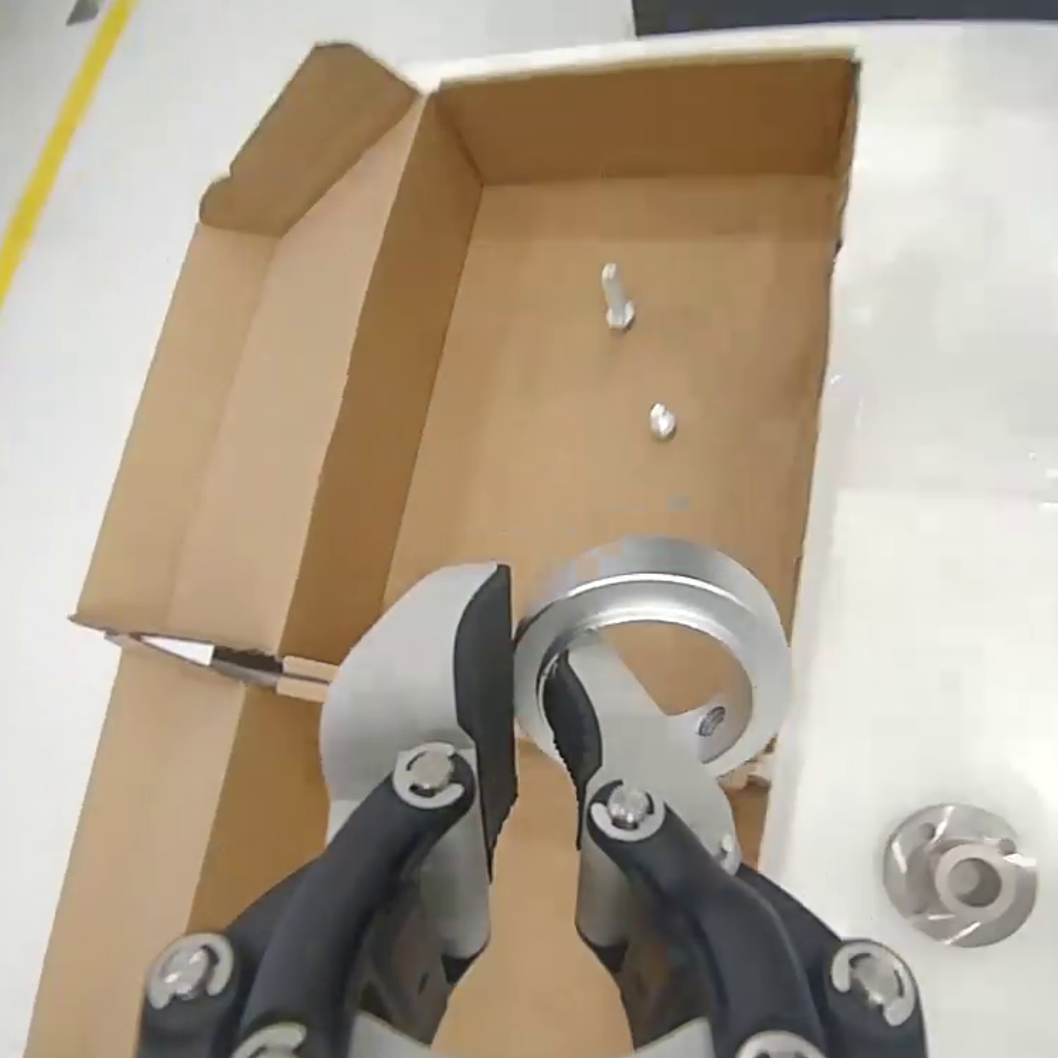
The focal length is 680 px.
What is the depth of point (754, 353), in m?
0.339
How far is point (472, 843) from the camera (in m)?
0.092
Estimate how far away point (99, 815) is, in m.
0.480
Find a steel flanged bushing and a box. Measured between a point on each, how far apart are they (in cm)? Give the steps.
Steel flanged bushing: at (959, 876), depth: about 25.9 cm
Box: at (387, 383), depth: about 35.4 cm
Difference across the image: about 33.2 cm
Depth difference = 35.4 - 25.9 = 9.5 cm
Straight-line distance = sqrt(difference across the image^2 + depth difference^2) = sqrt(33.2^2 + 9.5^2) = 34.5 cm
